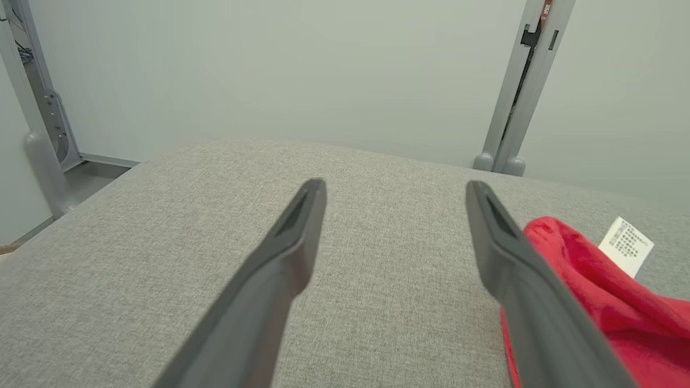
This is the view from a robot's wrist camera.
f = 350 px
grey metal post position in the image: (536, 70)
